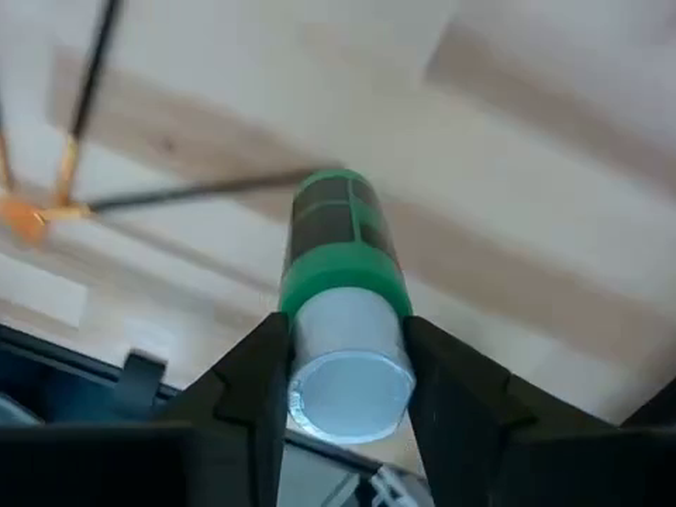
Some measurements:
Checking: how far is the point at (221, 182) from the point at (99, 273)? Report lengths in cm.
About 10 cm.
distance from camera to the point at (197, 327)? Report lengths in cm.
About 27 cm.
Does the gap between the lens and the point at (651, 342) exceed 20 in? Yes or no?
No.
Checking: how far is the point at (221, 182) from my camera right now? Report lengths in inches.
About 9 in.
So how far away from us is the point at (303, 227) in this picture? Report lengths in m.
About 0.13 m.
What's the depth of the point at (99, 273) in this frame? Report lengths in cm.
About 25 cm.
